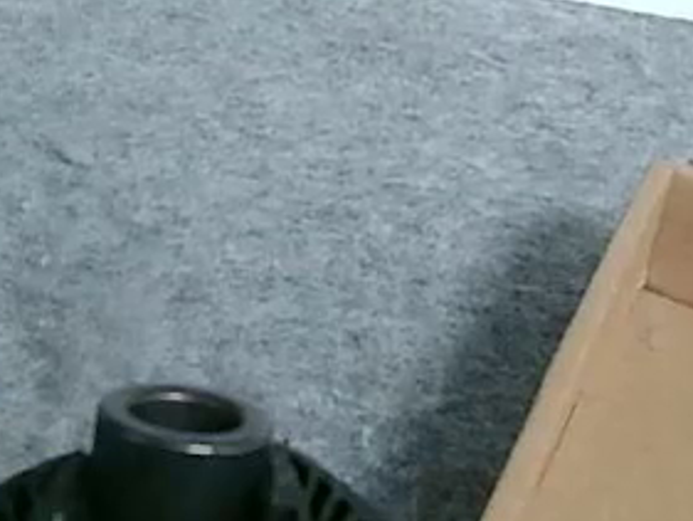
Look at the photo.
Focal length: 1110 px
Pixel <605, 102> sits 401 mm from the camera.
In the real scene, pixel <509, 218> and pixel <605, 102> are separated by 84 mm, point to point.
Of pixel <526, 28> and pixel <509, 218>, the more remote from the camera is pixel <526, 28>.
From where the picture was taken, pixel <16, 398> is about 256 mm away.
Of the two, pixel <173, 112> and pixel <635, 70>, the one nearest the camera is pixel <173, 112>.
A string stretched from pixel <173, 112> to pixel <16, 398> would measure 130 mm.
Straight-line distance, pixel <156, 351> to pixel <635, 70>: 230 mm.
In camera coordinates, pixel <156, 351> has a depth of 275 mm.
